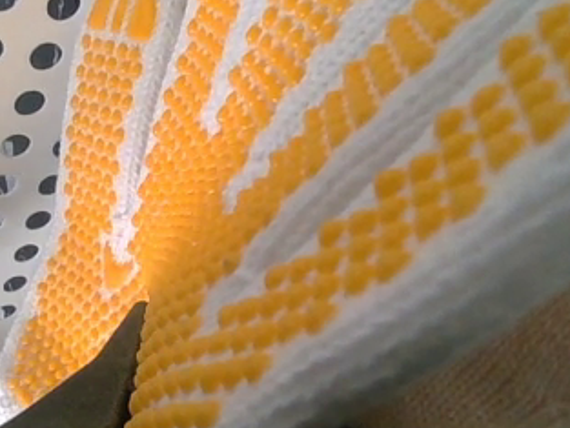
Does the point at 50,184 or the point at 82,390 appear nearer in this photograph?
the point at 82,390

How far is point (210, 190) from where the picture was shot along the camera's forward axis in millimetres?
120

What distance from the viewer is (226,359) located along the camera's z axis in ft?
0.26

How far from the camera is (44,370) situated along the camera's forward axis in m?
0.17

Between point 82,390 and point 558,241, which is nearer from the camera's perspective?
point 558,241

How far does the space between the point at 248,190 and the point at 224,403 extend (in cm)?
4.0

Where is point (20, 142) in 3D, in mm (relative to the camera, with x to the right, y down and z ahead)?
(-73, -20, 190)

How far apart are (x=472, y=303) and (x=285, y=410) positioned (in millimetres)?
20

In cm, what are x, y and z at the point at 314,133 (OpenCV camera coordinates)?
(0.4, -1.0, 9.5)

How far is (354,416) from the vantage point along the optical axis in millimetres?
69

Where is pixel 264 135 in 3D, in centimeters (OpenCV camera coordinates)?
(-0.3, -1.2, 10.7)

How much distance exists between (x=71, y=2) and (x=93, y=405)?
0.11 meters

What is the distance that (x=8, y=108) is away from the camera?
17.9cm

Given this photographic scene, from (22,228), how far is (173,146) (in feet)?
0.33

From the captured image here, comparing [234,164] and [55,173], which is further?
[55,173]

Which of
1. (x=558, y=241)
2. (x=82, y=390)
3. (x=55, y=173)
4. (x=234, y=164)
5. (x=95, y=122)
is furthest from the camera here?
(x=55, y=173)

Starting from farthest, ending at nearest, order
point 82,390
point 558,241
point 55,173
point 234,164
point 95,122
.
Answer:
1. point 55,173
2. point 95,122
3. point 234,164
4. point 82,390
5. point 558,241

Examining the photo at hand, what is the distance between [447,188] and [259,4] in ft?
0.20

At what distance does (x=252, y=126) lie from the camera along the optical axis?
0.11m

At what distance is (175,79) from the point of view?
5.48 inches

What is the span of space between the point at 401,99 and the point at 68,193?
11.2cm

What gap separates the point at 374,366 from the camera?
6.5 cm

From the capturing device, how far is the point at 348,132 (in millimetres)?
88
